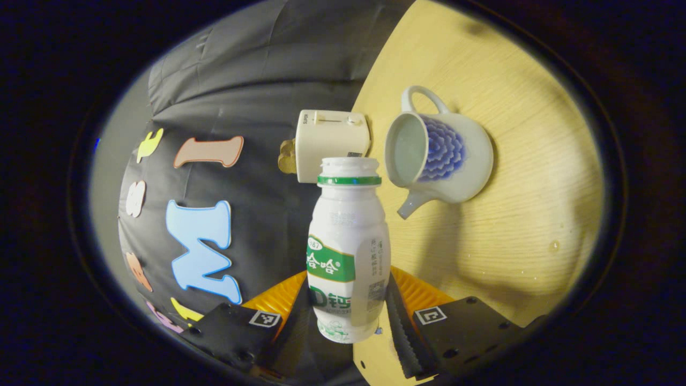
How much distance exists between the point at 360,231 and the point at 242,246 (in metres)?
0.501

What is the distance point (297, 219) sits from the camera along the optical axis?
1.650 ft

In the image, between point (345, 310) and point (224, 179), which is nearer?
point (345, 310)

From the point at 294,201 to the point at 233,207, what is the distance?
20.2 cm

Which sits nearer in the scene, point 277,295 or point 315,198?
point 277,295

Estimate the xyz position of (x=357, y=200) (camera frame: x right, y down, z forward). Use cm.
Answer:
(0.7, 0.2, 9.1)

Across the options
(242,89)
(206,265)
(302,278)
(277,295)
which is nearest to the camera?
(277,295)

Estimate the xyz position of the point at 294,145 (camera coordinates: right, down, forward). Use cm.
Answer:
(-12.9, -15.0, 41.2)

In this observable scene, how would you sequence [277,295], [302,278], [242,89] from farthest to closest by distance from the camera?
[242,89] → [302,278] → [277,295]

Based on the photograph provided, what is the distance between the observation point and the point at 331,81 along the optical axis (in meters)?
0.540

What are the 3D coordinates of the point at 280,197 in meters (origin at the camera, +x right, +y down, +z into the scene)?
(-0.198, 0.001, 0.503)

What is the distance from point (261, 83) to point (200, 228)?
666 mm

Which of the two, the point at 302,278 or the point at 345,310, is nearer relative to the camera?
the point at 345,310

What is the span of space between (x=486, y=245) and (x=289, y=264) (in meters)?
0.505

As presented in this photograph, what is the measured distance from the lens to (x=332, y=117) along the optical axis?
0.346 meters

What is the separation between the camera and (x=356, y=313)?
0.093 m

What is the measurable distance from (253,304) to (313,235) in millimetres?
67

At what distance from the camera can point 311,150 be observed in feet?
1.122

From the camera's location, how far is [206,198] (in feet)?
1.429

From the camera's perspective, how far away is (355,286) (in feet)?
0.292

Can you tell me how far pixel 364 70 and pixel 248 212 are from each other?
2.355 ft

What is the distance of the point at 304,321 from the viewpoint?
3.11 inches

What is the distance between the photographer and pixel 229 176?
17.99 inches
